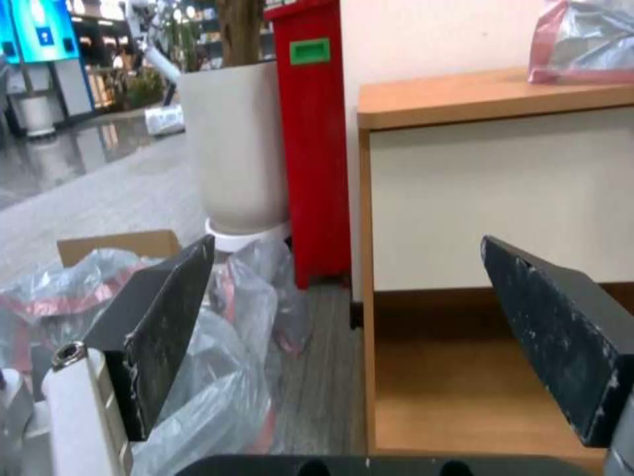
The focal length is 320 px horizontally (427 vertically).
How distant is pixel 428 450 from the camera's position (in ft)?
1.56

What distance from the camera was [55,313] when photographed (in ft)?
1.84

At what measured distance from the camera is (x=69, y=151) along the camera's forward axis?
135.99 inches

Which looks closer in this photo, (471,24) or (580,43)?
(580,43)

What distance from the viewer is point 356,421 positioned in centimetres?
60.6

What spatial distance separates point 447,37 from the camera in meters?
0.60

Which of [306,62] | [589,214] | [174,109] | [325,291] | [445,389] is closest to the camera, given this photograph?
[589,214]

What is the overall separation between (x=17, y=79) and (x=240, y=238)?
556.8 centimetres

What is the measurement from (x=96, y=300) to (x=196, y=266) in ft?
2.02

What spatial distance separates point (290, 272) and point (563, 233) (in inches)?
27.26

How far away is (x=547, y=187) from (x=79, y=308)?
2.397ft

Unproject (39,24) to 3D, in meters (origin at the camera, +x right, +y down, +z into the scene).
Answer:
(-3.982, -2.282, 4.587)

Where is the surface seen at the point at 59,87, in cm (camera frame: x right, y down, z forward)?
(-401.1, -174.5, 496.5)

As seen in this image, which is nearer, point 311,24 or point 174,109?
point 311,24

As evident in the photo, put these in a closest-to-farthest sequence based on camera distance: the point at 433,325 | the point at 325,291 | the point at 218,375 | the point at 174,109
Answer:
the point at 218,375
the point at 433,325
the point at 325,291
the point at 174,109

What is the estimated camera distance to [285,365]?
2.373 feet

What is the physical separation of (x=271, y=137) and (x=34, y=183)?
2.54 meters

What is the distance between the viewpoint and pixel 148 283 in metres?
0.09

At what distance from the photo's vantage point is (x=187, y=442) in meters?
0.37

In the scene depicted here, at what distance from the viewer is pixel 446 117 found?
31.3 centimetres

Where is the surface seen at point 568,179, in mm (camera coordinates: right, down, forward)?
(260, -45, 333)

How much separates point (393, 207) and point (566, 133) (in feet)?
0.58

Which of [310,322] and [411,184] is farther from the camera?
[310,322]
